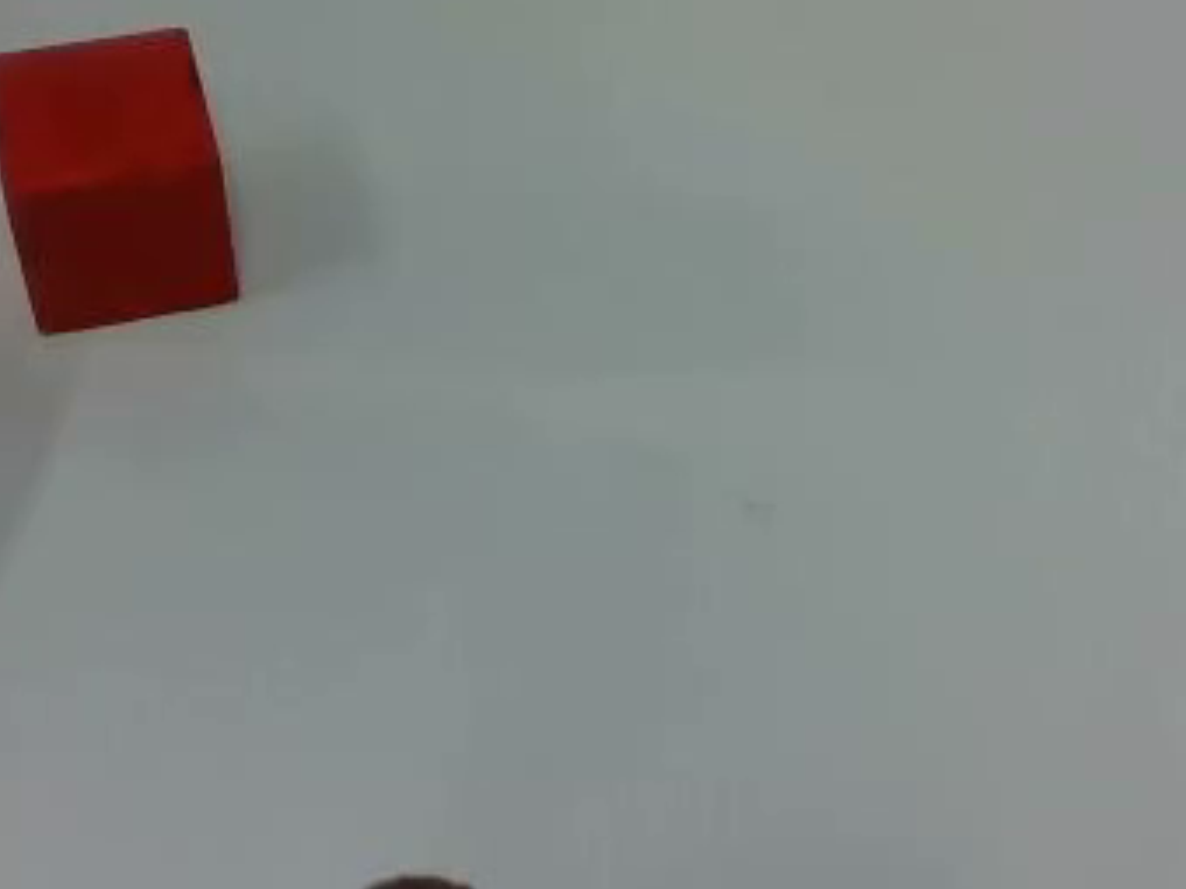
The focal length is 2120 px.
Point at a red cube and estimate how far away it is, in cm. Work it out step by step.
Location: (110, 169)
Edges: (89, 43), (134, 315)
Apparent size = sqrt((134 - 89)^2 + (315 - 43)^2) = 276 px
True size ≈ 6.6 cm
Depth = focal length * true size / apparent size = 2120 * 6.6 / 276 = 50.7 cm
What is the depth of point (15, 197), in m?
0.484
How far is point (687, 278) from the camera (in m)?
0.533
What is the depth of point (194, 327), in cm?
51.9
